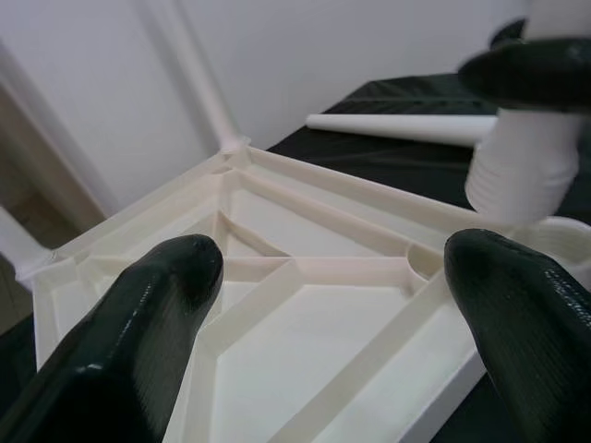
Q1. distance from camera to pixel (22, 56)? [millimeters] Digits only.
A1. 444

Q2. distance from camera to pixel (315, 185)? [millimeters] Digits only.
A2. 380

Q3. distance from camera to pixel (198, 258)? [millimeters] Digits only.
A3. 89

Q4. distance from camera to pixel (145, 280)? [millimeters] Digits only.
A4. 69

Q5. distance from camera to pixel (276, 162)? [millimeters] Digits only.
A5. 434

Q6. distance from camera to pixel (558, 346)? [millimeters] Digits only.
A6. 60

